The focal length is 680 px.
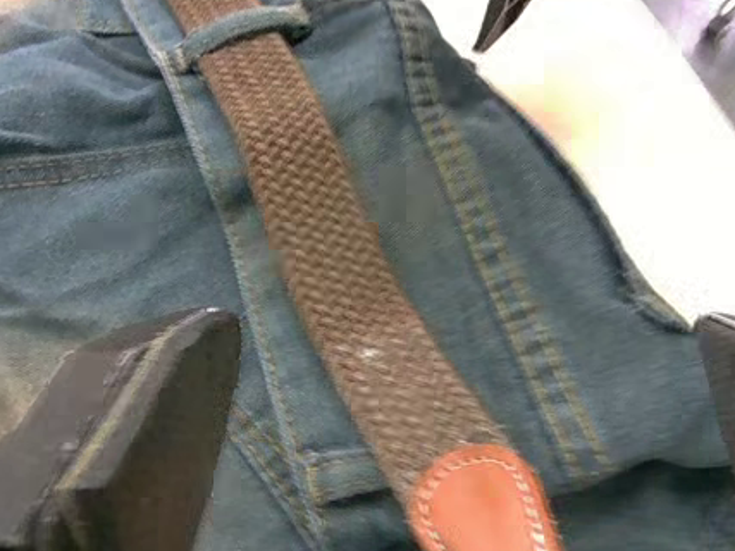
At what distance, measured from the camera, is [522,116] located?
23.6 centimetres

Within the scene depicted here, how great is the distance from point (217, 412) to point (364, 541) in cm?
9.6

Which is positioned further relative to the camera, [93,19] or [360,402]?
[93,19]

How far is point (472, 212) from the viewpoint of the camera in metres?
0.221

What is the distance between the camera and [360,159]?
0.734 ft

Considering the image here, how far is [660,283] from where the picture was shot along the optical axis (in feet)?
0.702

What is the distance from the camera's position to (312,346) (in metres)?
0.197

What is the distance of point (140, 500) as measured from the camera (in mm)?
66

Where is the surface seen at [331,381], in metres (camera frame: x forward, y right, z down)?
(0.191, -0.010, 0.030)

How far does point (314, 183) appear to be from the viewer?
0.214m

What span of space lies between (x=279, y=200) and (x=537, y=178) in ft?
0.286

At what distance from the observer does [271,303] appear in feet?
0.670

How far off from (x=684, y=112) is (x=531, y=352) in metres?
0.141

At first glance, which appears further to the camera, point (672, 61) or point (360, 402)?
point (672, 61)

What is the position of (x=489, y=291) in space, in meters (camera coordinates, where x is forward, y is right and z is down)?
(0.205, 0.037, 0.005)

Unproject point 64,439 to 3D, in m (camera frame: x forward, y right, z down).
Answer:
(0.064, -0.028, 0.015)

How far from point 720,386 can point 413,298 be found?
12.0cm

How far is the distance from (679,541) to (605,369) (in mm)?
48

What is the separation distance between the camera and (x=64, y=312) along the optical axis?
20.3cm

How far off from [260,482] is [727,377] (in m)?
0.127
